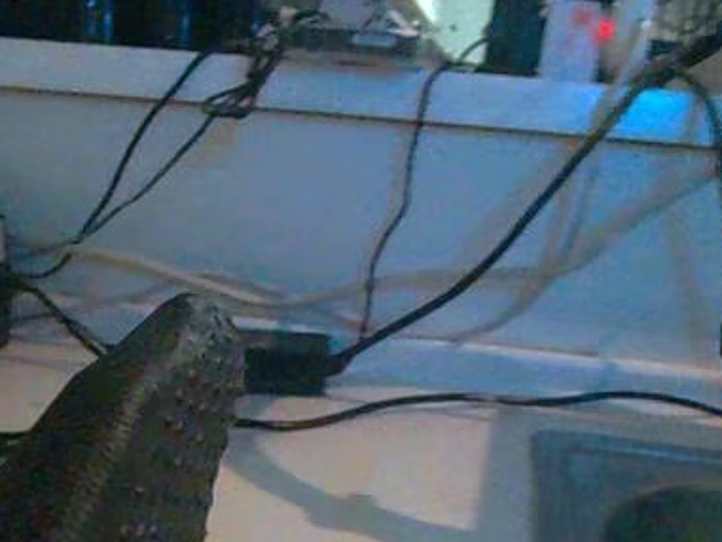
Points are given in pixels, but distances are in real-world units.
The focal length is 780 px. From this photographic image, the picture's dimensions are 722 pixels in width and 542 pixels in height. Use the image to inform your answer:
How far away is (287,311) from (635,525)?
0.28 metres

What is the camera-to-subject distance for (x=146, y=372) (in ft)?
0.26

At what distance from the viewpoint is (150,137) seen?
1.870 feet

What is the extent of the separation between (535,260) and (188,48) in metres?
0.32

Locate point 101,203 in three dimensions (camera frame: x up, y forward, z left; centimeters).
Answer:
(5.0, 58.7, 19.3)

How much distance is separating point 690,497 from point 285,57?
38.4cm

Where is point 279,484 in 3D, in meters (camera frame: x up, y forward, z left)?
(-0.115, 0.415, 0.043)

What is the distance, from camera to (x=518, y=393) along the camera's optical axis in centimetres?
54.2

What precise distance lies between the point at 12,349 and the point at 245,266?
0.603 feet

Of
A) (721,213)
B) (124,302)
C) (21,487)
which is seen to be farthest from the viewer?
(124,302)

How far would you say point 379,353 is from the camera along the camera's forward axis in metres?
0.56

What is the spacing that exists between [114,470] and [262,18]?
22.09 inches

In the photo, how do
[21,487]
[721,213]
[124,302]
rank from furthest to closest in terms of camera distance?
1. [124,302]
2. [721,213]
3. [21,487]

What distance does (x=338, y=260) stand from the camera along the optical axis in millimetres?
552

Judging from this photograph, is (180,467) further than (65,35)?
No

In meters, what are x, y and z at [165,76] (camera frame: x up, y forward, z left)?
(0.137, 0.551, 0.137)

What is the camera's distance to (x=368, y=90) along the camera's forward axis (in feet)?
1.70

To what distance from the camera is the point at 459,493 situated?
41.6 centimetres

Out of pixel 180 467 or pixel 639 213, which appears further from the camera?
pixel 639 213

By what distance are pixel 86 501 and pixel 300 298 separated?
49.8 centimetres

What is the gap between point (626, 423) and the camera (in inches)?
20.15

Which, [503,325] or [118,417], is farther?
[503,325]

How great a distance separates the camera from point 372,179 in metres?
0.54
